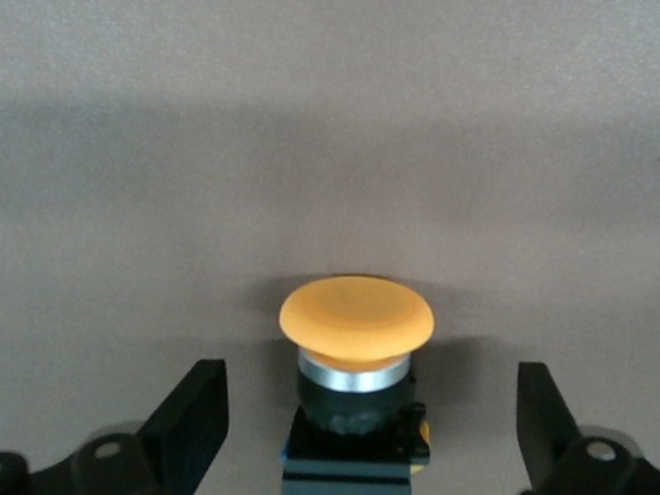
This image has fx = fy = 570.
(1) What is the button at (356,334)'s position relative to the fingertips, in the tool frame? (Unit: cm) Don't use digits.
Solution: zero centimetres to the left; three centimetres up; three centimetres back
